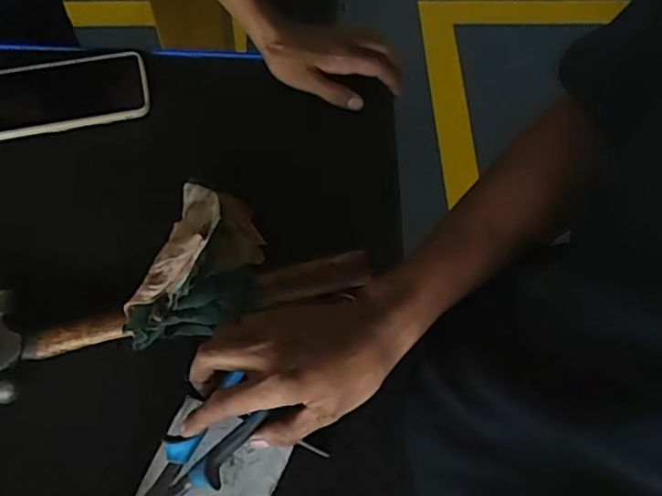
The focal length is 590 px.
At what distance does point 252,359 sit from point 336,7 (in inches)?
37.91

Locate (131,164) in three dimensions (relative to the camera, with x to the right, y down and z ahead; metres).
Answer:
(-0.231, -0.097, 0.685)

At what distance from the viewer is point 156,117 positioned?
0.643 meters

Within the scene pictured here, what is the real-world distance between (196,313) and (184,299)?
1.5 centimetres

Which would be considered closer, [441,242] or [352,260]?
[441,242]

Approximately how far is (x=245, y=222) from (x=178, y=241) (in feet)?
0.275

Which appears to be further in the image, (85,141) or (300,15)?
(300,15)

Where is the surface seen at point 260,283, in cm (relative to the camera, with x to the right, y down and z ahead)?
(-6.1, 3.1, 51.4)

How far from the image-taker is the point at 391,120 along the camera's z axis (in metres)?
0.657

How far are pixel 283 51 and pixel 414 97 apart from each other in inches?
5.79

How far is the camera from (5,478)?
0.462 metres

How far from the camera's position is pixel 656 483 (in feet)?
0.779

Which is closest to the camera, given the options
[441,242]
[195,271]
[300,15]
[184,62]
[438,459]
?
[438,459]

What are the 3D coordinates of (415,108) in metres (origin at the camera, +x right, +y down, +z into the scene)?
(0.092, -0.153, 0.650)

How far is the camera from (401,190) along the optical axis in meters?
0.710

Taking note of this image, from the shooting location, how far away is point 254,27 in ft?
1.988

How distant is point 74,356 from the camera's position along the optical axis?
1.651ft

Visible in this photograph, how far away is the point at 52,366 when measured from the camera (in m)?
0.497

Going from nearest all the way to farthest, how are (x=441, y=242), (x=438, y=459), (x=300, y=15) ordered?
1. (x=438, y=459)
2. (x=441, y=242)
3. (x=300, y=15)

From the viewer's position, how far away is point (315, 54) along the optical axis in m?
0.607

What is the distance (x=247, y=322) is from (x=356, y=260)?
118mm

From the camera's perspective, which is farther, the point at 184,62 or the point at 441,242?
the point at 184,62

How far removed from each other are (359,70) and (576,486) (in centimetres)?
46.3
